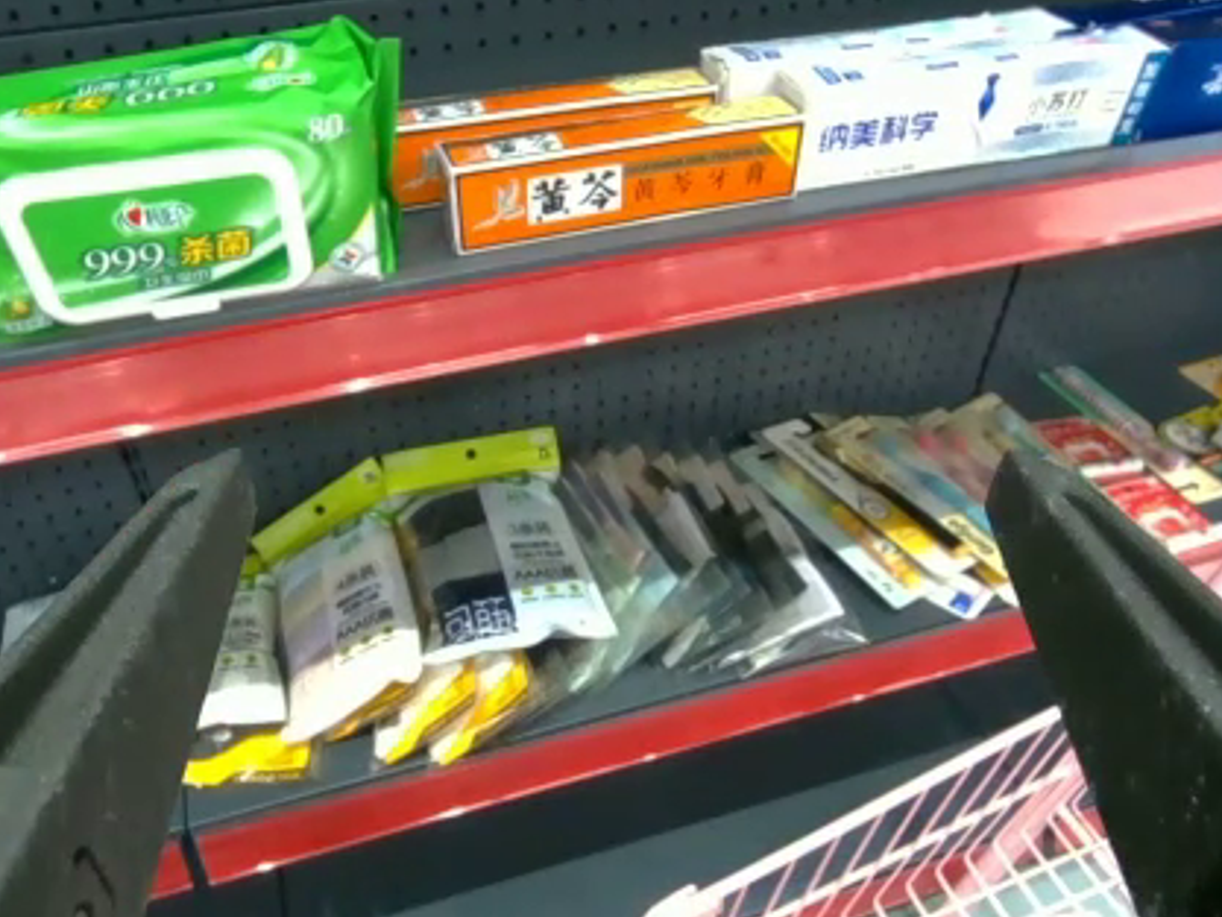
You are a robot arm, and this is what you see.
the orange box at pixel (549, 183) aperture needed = 48 mm
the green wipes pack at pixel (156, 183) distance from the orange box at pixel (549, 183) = 177 mm
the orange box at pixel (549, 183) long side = 176 mm
